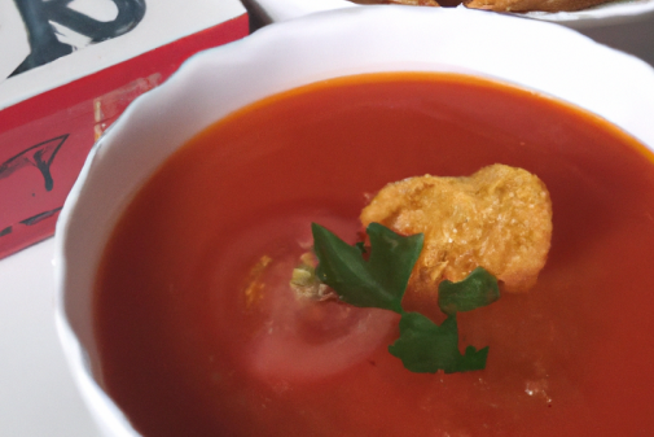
In this picture, how far from the camera is the spot at <424, 208>? roughly 211 mm
Now find how far the parsley garnish near <391, 288> is from the spot at <372, 275>. roughly 4 mm
Estimate how far from the lens the parsley garnish near <391, 288> is. roughly 198 mm
Does the gap between the lens and the spot at <306, 259> exceed 100 mm? yes
please estimate depth for the spot at <453, 157> roughly 225 mm
